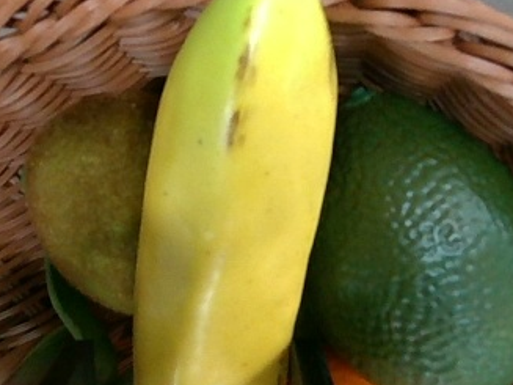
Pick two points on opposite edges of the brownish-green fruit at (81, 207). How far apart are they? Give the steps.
Physical span ≈ 5.4 cm
Endpoints: (72, 284), (95, 97)
Apparent span = √((95 − 72)² + (284 − 97)²) = 188 px
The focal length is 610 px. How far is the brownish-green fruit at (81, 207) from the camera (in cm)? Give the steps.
Distance from the camera = focal length × physical span ÷ apparent span = 610 × 5.4 ÷ 188 = 17.5 cm
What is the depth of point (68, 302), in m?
0.187
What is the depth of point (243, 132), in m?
0.116
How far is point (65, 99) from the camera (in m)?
0.173
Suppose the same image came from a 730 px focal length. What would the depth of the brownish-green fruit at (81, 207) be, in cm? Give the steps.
Distance from the camera = focal length × physical span ÷ apparent span = 730 × 5.4 ÷ 188 = 21.0 cm
